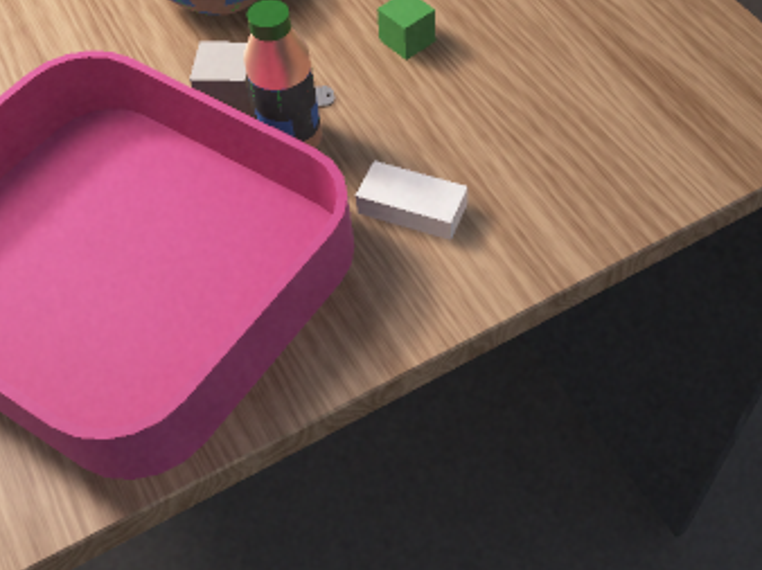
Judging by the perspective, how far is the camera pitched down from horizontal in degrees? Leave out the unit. 55
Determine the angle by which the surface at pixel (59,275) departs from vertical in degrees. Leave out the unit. 90
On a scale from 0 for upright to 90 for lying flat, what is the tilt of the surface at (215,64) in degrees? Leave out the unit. 90
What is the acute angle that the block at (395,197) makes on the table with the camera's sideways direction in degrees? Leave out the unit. 22
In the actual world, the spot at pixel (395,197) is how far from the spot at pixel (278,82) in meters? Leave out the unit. 0.12
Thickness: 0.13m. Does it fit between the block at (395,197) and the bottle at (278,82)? No
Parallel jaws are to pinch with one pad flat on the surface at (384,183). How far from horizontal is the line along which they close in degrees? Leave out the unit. 90
